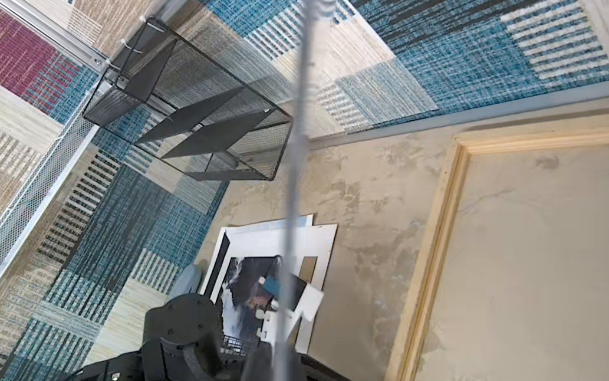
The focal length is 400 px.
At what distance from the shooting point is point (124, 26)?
2.338 feet

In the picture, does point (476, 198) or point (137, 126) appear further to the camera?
point (137, 126)

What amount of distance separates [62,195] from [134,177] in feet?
0.534

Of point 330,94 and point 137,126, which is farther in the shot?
point 137,126

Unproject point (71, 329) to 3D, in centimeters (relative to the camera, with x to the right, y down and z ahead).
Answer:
(-51.3, 28.2, 86.5)

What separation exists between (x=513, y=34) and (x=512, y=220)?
0.638ft

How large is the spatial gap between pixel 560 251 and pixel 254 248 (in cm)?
50.7

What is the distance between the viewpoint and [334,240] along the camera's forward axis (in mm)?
630

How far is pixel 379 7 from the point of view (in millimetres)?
489

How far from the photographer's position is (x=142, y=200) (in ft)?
3.154

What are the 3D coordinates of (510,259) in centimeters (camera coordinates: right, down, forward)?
(20.5, 6.2, 42.8)

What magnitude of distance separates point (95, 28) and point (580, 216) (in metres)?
0.847

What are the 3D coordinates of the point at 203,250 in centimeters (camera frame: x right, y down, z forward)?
(-24.3, 13.1, 94.8)

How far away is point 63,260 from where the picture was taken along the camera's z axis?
2.797ft

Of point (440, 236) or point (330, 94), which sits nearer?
point (440, 236)

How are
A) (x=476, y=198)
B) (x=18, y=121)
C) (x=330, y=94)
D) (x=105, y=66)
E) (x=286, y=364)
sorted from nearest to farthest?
(x=286, y=364) → (x=476, y=198) → (x=330, y=94) → (x=18, y=121) → (x=105, y=66)

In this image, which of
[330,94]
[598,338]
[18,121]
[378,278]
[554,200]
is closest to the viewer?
[598,338]

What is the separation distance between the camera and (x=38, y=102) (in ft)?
2.683

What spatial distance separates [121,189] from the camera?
0.929 metres

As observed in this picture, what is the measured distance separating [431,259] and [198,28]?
0.501m

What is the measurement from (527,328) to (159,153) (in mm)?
847

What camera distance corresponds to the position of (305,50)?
0.584m

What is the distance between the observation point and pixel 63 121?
85.0 centimetres
